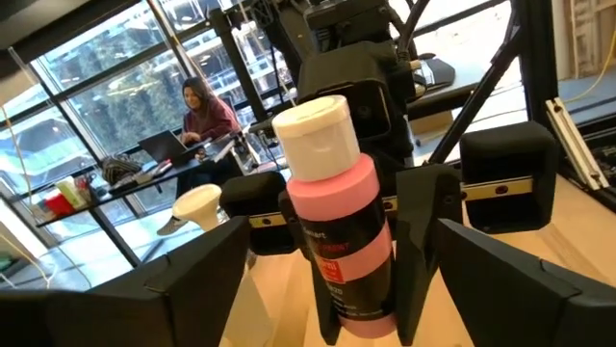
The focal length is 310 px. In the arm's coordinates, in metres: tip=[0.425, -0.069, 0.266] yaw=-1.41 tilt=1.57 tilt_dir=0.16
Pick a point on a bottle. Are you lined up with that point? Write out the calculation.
Bottle: at (337, 222)
Spot straight below the gripper: (339, 230)
Gap right in the image ≈ -0.001 m
Gap up in the image ≈ 0.003 m
Image right, in the arm's axes = (cos(yaw), sin(yaw)) = (cos(-1.41), sin(-1.41)) = (0.160, -0.987)
Image up, in the arm's axes = (-sin(yaw), cos(yaw)) = (0.987, 0.160)
Move = gap right × image right + gap up × image up = -0.001 × (0.160, -0.987) + 0.003 × (0.987, 0.160) = (0.003, 0.001) m
Goal = tip + move = (0.425, -0.069) + (0.003, 0.001) = (0.428, -0.068) m
Distance to move = √(0.003² + 0.001²) = 0.003 m
Lined up (within 0.02 m)? 0.003 < 0.02, so yes
